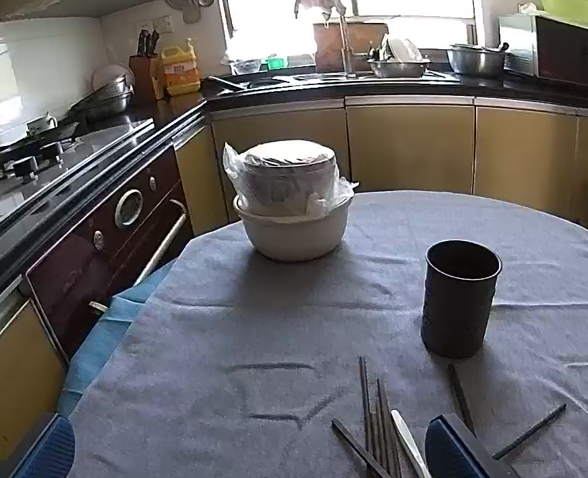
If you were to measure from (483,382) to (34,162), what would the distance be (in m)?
0.75

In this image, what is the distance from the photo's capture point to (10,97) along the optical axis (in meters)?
1.04

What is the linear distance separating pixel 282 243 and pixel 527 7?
1497 millimetres

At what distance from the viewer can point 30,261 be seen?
1.386ft

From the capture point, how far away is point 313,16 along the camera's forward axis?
147.8cm

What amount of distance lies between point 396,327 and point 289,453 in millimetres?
206

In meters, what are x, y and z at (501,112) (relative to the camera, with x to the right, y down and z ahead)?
(0.686, -0.433, 1.205)

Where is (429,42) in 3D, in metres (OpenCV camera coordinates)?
(0.635, -0.915, 1.696)

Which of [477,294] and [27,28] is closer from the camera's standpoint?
[477,294]

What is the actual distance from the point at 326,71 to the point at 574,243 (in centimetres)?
131.5

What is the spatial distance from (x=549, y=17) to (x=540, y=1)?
26.0cm

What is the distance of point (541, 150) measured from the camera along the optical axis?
1.24m

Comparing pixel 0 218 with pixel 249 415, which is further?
pixel 0 218

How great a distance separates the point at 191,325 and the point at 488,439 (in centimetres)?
37.2

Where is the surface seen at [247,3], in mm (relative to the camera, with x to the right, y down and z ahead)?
(-178, -1074, 1656)

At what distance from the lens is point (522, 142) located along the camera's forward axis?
1.24 m

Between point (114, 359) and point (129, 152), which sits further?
point (129, 152)

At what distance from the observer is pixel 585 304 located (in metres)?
0.47

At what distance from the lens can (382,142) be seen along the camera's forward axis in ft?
4.21

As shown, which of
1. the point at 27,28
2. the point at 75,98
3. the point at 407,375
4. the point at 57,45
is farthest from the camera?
the point at 75,98

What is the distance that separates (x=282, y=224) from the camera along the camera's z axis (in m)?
0.57

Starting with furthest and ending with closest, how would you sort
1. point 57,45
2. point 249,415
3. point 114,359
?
point 57,45 → point 114,359 → point 249,415

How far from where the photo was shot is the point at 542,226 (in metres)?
0.67
